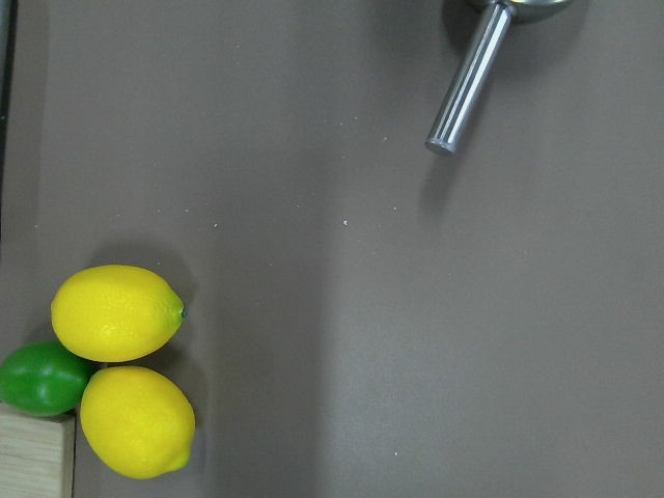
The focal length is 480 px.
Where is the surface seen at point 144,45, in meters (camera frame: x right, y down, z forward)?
(-0.141, -0.151, 0.358)

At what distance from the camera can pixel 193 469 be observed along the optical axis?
377 millimetres

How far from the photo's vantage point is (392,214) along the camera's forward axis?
347mm

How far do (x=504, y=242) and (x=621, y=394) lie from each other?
5.36 inches

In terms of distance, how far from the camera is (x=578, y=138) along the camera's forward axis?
329mm

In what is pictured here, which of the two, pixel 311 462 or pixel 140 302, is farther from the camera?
pixel 311 462

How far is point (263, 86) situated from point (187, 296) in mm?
167

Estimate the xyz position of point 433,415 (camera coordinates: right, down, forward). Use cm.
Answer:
(7.4, 12.4, 35.4)

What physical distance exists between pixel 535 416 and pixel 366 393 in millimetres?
122

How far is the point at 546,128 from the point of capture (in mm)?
331

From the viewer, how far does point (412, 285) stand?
1.144 ft

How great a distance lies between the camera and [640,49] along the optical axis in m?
0.321

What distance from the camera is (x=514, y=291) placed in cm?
34.1

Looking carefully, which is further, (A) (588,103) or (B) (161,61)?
(B) (161,61)

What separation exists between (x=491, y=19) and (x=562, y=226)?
147mm

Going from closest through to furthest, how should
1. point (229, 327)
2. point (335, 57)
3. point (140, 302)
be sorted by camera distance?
point (140, 302), point (335, 57), point (229, 327)

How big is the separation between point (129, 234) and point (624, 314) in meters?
0.366

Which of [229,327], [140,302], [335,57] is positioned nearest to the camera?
[140,302]

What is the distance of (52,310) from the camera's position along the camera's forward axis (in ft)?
1.069

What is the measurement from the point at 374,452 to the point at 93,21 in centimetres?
38.8

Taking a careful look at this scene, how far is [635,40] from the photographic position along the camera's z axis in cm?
32.1

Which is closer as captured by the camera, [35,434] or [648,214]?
[648,214]

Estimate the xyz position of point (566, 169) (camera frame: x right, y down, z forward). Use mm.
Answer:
(161, -54, 331)
